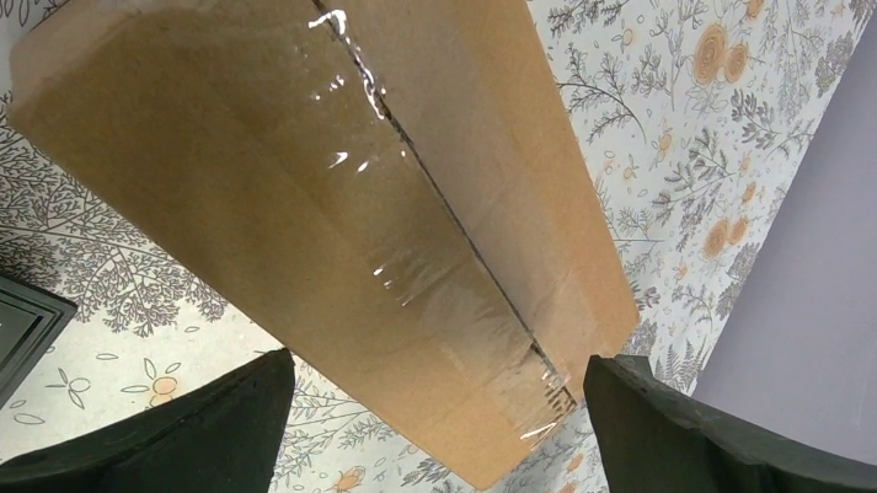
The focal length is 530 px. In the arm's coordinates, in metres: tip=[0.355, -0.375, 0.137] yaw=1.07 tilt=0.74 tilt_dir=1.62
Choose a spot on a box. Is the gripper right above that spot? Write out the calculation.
Box: at (327, 141)
Where the gripper would land: (435, 363)
Offset right in the picture ≈ -0.027 m
Offset up in the picture ≈ 0.066 m
Picture right, in the arm's axes = (cos(yaw), sin(yaw)) = (cos(1.07), sin(1.07)) = (0.480, 0.877)
Picture up, in the arm's axes = (-sin(yaw), cos(yaw)) = (-0.877, 0.480)
Move = offset right × picture right + offset up × picture up = -0.027 × (0.480, 0.877) + 0.066 × (-0.877, 0.480) = (-0.071, 0.008) m
Goal = tip + move = (0.355, -0.375) + (-0.071, 0.008) = (0.284, -0.367) m
Distance to move = √((-0.071)² + 0.008²) = 0.071 m
Lined up (within 0.02 m)? 0.071 ≥ 0.02, so no
